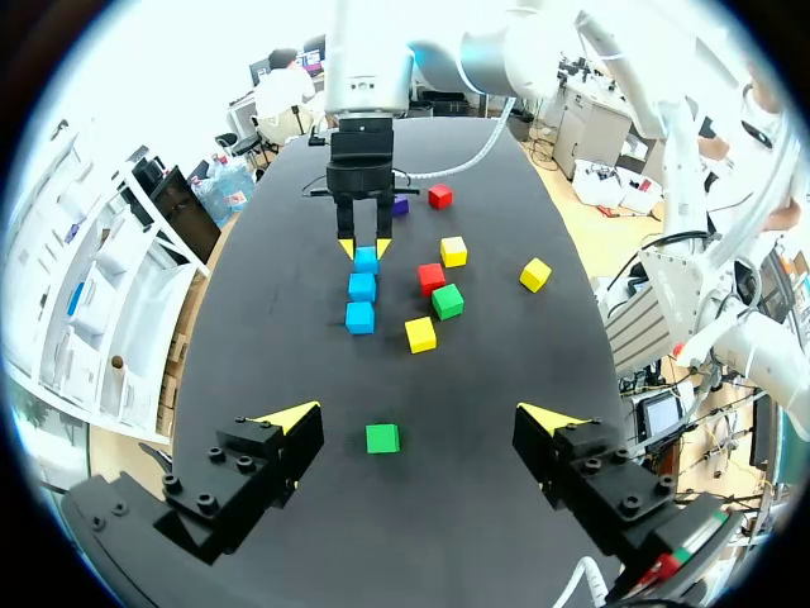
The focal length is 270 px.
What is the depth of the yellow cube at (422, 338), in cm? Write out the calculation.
Actual span ≈ 3.6 cm
Endpoints: (417, 320), (425, 349)
Span in the image = sqrt((425 - 417)^2 + (349 - 320)^2) = 30 px
Distance from the camera = focal length * actual span / span in the image = 270 * 3.6 / 30 = 32.4 cm
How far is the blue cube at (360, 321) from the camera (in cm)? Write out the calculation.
Actual span ≈ 4.0 cm
Endpoints: (360, 302), (360, 333)
Span in the image = 333 - 302 = 31 px
Distance from the camera = focal length * actual span / span in the image = 270 * 4.0 / 31 = 34.8 cm
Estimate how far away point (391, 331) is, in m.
0.345
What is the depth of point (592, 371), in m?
0.297
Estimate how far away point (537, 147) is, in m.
1.963
